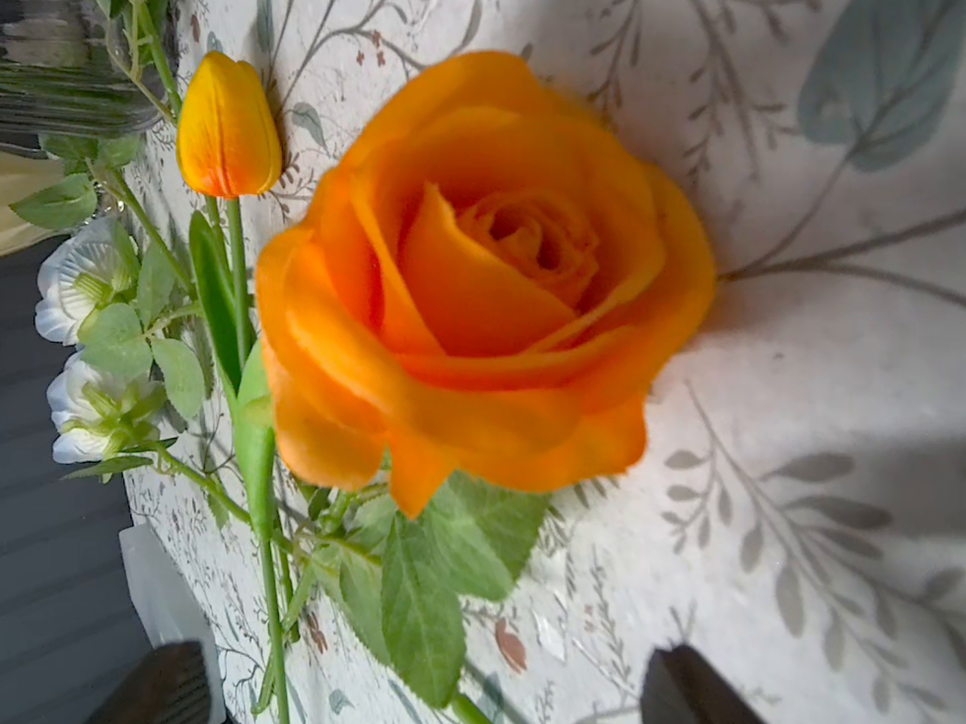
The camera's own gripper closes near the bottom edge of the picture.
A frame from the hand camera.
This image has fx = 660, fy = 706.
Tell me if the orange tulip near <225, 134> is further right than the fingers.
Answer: no
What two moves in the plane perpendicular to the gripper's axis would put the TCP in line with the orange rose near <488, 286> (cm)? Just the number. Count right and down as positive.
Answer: [0.7, -4.9]
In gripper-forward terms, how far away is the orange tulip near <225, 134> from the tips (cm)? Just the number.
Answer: 15.5
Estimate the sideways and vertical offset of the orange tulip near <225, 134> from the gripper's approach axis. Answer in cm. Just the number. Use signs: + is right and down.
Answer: [-6.9, -3.6]
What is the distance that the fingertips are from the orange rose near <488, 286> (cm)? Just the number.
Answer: 5.3
